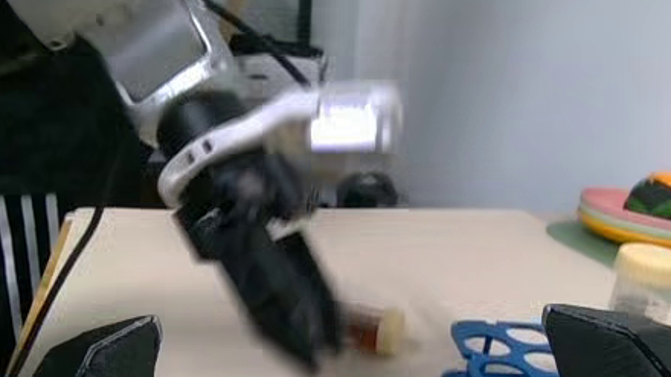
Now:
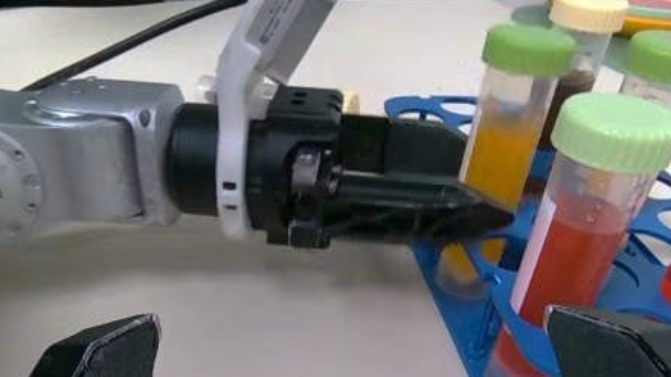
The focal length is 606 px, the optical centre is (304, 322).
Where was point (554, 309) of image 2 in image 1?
on the gripper
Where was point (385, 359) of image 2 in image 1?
out of view
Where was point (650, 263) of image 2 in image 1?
out of view
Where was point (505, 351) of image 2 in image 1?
out of view
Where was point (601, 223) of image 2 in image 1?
out of view
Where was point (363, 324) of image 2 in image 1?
out of view
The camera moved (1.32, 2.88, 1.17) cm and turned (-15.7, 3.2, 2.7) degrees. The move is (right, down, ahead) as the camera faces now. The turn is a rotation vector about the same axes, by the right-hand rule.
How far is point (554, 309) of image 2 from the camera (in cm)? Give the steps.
In image 1: it moves with the camera, so can't triangulate
Depth ≈ 10.5 cm
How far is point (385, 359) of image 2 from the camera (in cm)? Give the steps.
In image 1: out of view, so can't triangulate
Depth ≈ 25.8 cm
